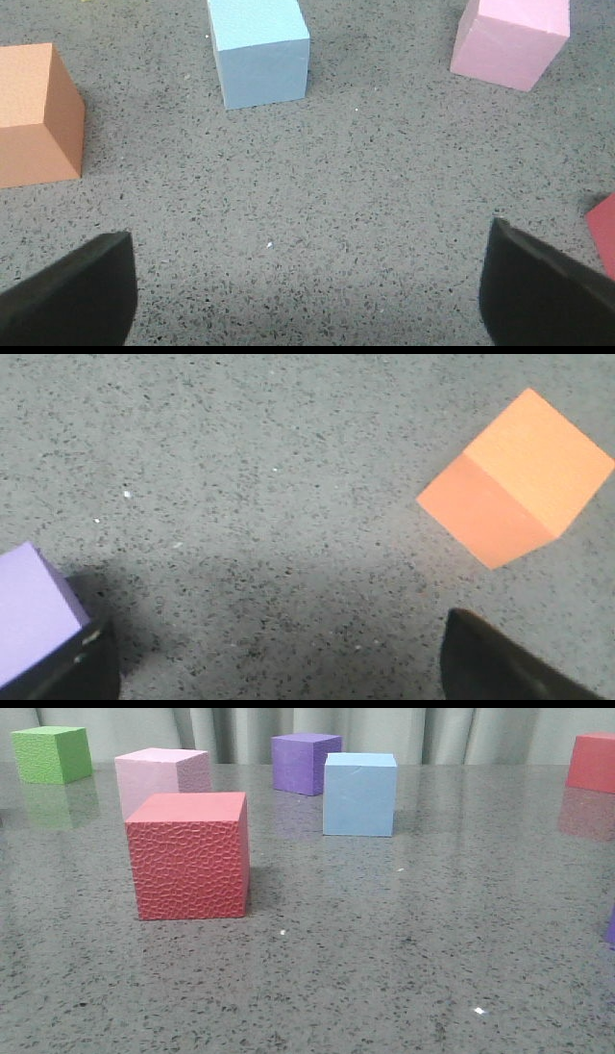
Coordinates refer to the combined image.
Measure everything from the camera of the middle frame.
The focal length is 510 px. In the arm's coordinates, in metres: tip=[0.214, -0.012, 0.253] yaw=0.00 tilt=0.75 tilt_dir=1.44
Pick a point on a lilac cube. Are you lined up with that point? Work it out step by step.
Lilac cube: pixel (7, 619)
Spot straight below the gripper: (256, 689)
Offset right in the image ≈ -0.096 m
Offset up in the image ≈ 0.023 m
Image right, in the arm's axes = (cos(yaw), sin(yaw)) = (cos(0.00), sin(0.00)) = (1.000, 0.000)
Image up, in the arm's axes = (-sin(yaw), cos(yaw)) = (0.000, 1.000)
Move = offset right · image right + offset up · image up = -0.096 · (1.000, 0.000) + 0.023 · (0.000, 1.000) = (-0.096, 0.023) m
Target = tip + move = (0.214, -0.012) + (-0.096, 0.023) = (0.118, 0.011) m
Length of the move = √((-0.096)² + 0.023²) = 0.099 m
Lined up (within 0.02 m)? 0.099 ≥ 0.02, so no
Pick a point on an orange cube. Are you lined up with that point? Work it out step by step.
Orange cube: pixel (516, 477)
Spot straight below the gripper: (256, 689)
Offset right in the image ≈ 0.122 m
Offset up in the image ≈ 0.094 m
Image right, in the arm's axes = (cos(yaw), sin(yaw)) = (cos(0.00), sin(0.00)) = (1.000, 0.000)
Image up, in the arm's axes = (-sin(yaw), cos(yaw)) = (0.000, 1.000)
Move = offset right · image right + offset up · image up = 0.122 · (1.000, 0.000) + 0.094 · (0.000, 1.000) = (0.122, 0.094) m
Target = tip + move = (0.214, -0.012) + (0.122, 0.094) = (0.336, 0.082) m
Length of the move = √(0.122² + 0.094²) = 0.154 m
Lined up (within 0.02 m)? 0.154 ≥ 0.02, so no
